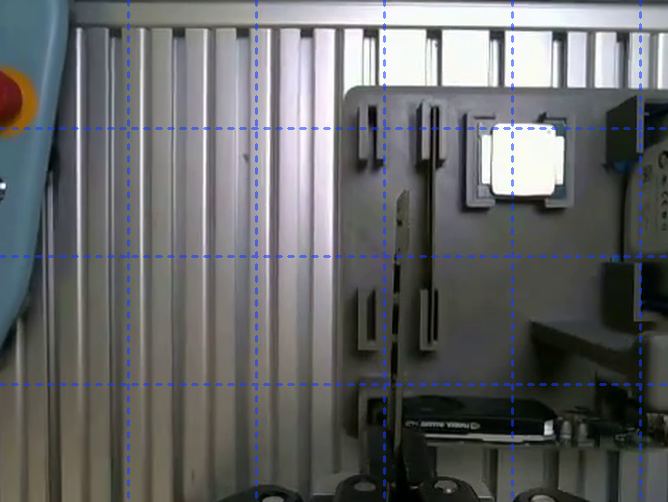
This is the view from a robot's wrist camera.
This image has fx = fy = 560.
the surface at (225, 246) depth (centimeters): 35
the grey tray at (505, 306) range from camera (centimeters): 34
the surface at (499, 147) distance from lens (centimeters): 33
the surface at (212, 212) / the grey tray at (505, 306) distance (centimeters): 19
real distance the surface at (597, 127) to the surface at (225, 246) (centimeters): 24
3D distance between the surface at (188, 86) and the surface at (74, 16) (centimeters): 8
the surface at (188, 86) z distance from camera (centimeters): 36
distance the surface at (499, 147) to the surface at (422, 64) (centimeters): 7
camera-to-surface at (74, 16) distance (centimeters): 36
